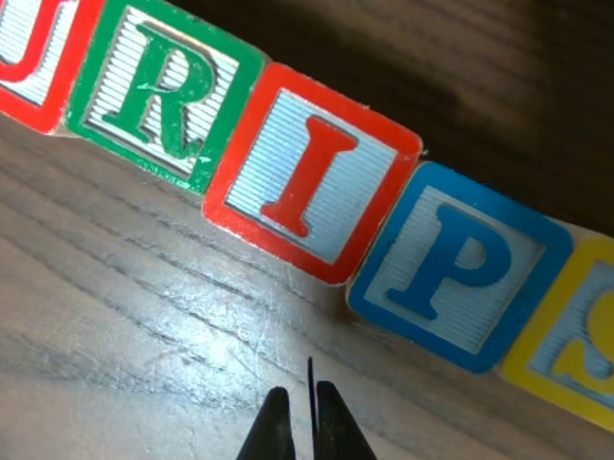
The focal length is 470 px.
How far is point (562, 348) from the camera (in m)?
0.08
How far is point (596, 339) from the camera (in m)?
0.08
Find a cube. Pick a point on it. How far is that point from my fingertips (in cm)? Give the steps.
Where the fingertips would meet: pixel (287, 427), depth ≈ 9.5 cm
Cube: pixel (468, 258), depth ≈ 8.0 cm
Forward = object depth − fingertip depth = 8.0 − 9.5 = -1.5 cm
Right of the fingertips ≈ 3.1 cm
Down from the fingertips ≈ -3.5 cm
Total distance = √(forward² + right² + down²) = √((-1.5)² + 3.1² + (-3.5)²) = 4.9 cm
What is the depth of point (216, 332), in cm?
12.3
